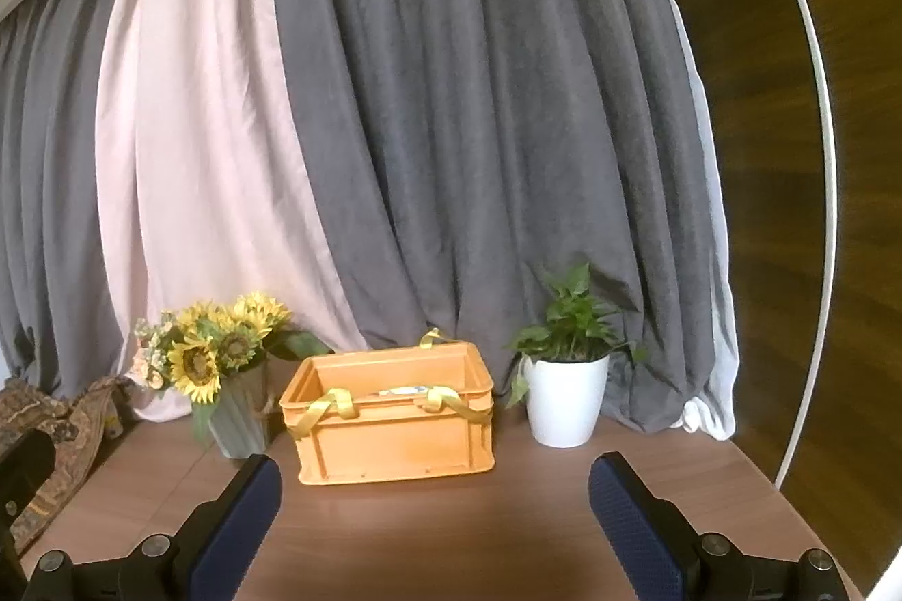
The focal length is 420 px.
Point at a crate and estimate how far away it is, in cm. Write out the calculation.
Position in the image: (391, 422)
Edge pixels: (284, 422), (493, 401)
Size in the image = sqrt((493 - 284)^2 + (422 - 401)^2) = 210 px
Physical size: about 28.0 cm
Depth = focal length * physical size / size in the image = 420 * 28.0 / 210 = 56.0 cm
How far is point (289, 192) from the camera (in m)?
0.689
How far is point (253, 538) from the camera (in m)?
0.086
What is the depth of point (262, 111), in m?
0.614
